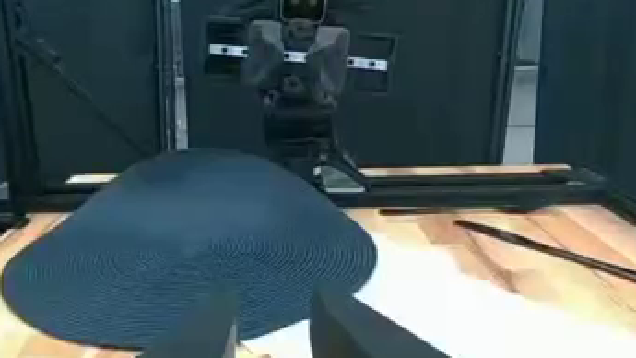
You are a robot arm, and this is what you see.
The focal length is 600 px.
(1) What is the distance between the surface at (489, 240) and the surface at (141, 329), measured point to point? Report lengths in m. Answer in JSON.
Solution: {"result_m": 0.39}
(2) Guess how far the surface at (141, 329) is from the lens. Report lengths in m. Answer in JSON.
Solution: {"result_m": 0.45}
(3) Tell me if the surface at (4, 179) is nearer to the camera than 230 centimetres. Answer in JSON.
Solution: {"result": true}
